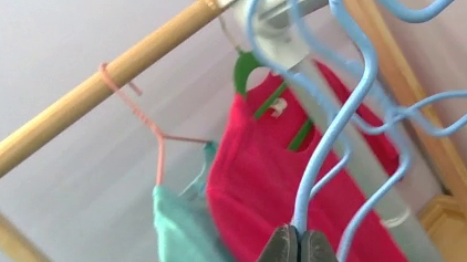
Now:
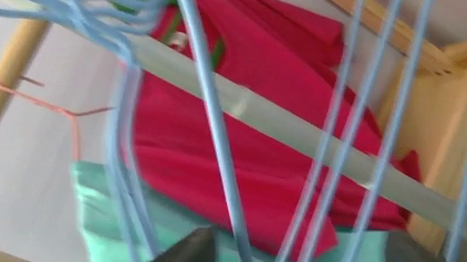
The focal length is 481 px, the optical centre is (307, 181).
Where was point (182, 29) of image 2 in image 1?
[284, 98]
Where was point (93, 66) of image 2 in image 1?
[178, 91]
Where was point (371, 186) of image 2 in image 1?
out of view
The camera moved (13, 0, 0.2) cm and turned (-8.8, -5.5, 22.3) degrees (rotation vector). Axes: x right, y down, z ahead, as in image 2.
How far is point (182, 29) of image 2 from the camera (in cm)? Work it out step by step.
In image 1: (284, 98)
Lens distortion: small
Corrected for the turn = (284, 98) rotated by (8.8, 5.5, -22.3) degrees = (284, 28)
Disparity in x = 284 − 182 = 102 px
Pixels from centre = 284 − 307 = -23 px
Depth = (focal length × move right − pixels from centre × move ahead) / disparity = (481 × 13 − (-23) × 0.2) / 102 = (6253 − (-4.6)) / 102 = 6257.6 / 102 = 61.3 cm
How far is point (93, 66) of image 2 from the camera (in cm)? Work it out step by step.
In image 1: (178, 91)
Lens distortion: small
Corrected for the turn = (178, 91) rotated by (8.8, 5.5, -22.3) degrees = (183, 65)
Disparity in x = 183 − 93 = 90 px
Pixels from centre = 183 − 307 = -124 px
Depth = (focal length × move right − pixels from centre × move ahead) / disparity = (481 × 13 − (-124) × 0.2) / 90 = (6253 − (-24.8)) / 90 = 6277.8 / 90 = 69.8 cm
